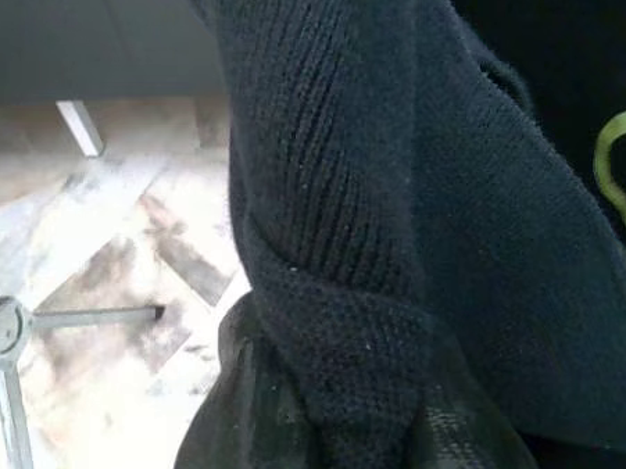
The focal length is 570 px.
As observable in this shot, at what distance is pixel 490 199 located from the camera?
100 millimetres

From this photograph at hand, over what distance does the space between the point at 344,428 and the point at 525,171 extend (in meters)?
0.059

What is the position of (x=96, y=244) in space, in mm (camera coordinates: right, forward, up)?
(-441, 1131, -21)

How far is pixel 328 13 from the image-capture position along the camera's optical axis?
0.063 m

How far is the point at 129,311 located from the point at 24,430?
273 mm

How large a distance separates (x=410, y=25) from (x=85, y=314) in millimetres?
826

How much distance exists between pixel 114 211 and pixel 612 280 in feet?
3.889

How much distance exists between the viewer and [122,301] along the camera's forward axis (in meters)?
1.025

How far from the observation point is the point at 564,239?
0.103 meters

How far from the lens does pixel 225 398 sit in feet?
0.213

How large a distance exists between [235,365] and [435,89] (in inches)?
2.09

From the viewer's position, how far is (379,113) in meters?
0.066

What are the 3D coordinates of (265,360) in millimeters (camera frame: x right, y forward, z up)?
(-6, 66, -15)

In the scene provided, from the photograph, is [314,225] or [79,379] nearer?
[314,225]

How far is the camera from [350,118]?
6.3 centimetres

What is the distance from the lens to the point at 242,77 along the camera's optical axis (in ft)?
0.216

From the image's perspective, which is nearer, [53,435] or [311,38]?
[311,38]

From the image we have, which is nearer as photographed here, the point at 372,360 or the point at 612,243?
the point at 372,360

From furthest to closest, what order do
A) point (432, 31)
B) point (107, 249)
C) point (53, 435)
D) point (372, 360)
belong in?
point (107, 249) → point (53, 435) → point (432, 31) → point (372, 360)

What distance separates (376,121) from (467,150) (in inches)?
1.41

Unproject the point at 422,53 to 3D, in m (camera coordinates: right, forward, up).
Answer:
(0.016, 0.087, 0.027)

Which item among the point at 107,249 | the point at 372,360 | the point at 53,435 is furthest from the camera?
the point at 107,249

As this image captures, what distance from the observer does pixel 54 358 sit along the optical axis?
3.147 feet
